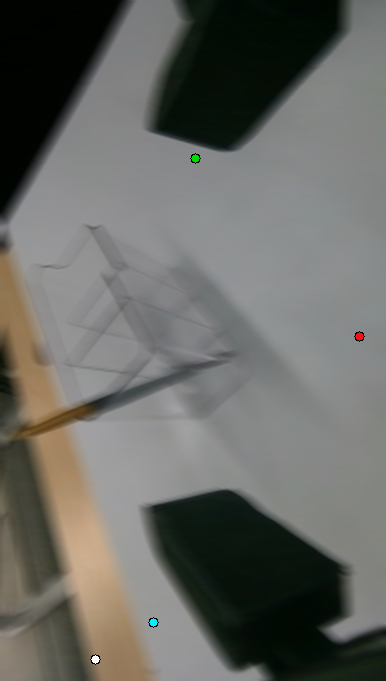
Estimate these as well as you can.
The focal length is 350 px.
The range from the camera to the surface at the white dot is 12.4 inches.
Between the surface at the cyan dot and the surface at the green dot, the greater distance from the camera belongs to the surface at the green dot.
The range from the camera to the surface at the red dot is 8.1 inches.
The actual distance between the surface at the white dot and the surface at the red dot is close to 14.3 inches.
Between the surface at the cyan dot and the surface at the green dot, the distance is 15.1 inches.
